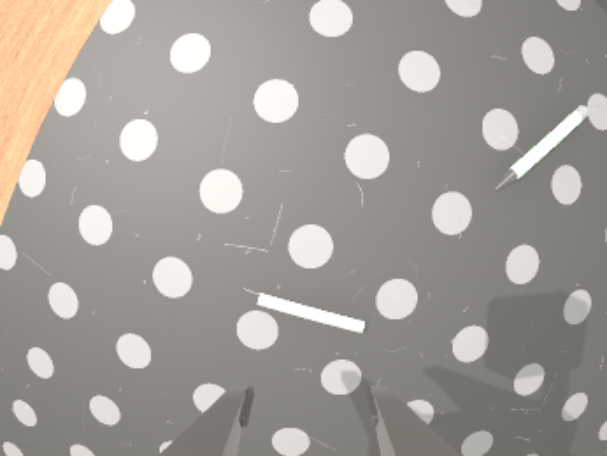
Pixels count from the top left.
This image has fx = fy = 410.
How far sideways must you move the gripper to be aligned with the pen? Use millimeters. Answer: Right 138 millimeters
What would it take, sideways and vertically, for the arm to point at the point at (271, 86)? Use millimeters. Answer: Left 21 millimeters, up 120 millimeters
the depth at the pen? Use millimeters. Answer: 204 millimeters
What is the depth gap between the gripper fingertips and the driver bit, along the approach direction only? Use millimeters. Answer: 89 millimeters
